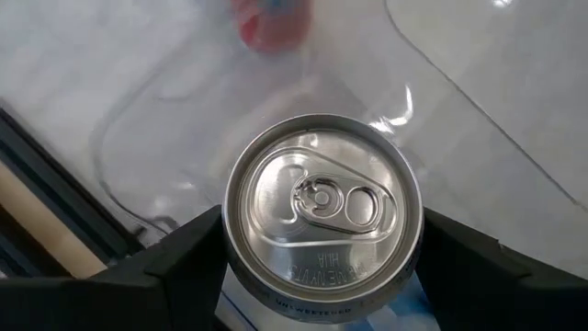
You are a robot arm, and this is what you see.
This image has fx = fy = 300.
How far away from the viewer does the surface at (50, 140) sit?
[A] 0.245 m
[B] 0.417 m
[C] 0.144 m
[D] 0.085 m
A
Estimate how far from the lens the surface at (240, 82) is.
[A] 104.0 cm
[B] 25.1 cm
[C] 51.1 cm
B
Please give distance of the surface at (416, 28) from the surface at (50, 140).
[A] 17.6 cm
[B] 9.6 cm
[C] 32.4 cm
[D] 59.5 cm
C
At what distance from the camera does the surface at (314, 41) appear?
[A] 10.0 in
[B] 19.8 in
A
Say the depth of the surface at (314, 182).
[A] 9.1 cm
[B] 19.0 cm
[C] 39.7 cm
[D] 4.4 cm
A
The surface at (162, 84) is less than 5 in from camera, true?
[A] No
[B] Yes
A
